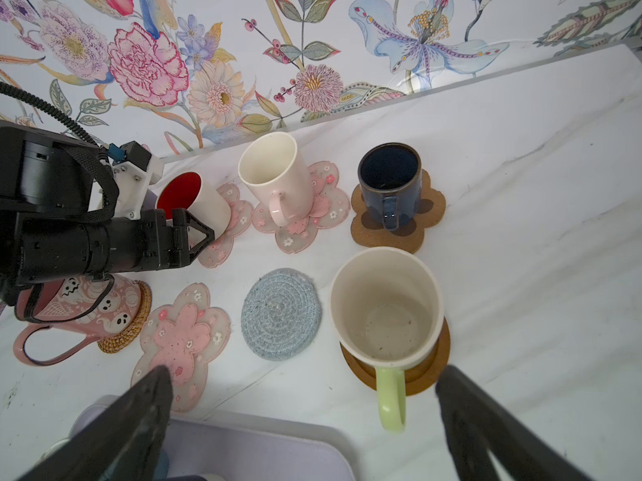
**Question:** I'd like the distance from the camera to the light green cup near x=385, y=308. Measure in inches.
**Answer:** 11.6 in

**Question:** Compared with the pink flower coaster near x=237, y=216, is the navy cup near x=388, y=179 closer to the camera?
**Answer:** yes

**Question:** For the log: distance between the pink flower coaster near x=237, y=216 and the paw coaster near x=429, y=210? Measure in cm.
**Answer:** 29.0 cm

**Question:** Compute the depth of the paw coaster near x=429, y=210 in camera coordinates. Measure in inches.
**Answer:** 13.4 in

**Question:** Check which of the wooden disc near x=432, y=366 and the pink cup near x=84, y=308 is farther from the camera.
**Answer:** the pink cup

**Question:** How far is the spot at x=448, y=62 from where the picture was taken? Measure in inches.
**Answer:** 17.3 in

